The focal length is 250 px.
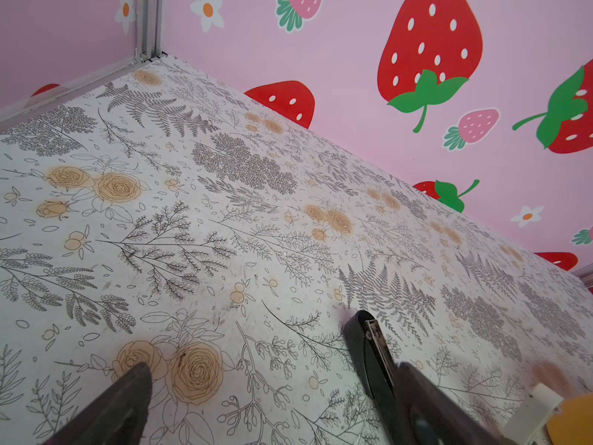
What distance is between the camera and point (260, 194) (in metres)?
0.33

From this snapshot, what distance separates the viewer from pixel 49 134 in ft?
0.78

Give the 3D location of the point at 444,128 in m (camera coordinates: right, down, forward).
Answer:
(0.307, -0.183, 0.559)

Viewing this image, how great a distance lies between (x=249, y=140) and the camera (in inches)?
15.89

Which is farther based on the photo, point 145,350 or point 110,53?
point 110,53

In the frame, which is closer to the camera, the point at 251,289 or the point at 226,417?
the point at 226,417

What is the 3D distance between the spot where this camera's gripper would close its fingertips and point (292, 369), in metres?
0.13

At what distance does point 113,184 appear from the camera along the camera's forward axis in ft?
0.77

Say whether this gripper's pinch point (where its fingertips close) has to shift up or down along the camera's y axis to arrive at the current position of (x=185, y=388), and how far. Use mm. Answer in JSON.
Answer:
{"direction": "down", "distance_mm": 53}

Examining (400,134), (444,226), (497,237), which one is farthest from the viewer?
(497,237)

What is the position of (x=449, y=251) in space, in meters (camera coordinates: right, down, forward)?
(0.274, 0.051, 0.475)

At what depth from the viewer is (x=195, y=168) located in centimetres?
30.5

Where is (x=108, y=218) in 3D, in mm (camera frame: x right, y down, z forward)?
(-172, -4, 212)

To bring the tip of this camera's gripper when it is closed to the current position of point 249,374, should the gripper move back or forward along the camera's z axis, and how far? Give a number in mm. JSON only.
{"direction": "forward", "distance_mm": 97}

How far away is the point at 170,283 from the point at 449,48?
57.5 centimetres

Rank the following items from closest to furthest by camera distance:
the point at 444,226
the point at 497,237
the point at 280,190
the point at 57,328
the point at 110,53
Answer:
1. the point at 57,328
2. the point at 280,190
3. the point at 110,53
4. the point at 444,226
5. the point at 497,237

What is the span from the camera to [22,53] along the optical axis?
0.898 ft

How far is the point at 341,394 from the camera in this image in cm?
21.4

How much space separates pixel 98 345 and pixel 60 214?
115mm

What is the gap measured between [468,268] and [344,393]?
14.44 inches

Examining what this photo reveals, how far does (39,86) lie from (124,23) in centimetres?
20.1

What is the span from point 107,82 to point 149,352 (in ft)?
1.17

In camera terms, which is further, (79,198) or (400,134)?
(400,134)

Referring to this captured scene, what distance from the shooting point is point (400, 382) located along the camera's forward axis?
0.09 meters

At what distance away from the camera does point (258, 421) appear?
172 mm

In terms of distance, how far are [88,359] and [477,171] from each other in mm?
737

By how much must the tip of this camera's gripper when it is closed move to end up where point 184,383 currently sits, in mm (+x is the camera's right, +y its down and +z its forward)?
(-70, 51, 72)
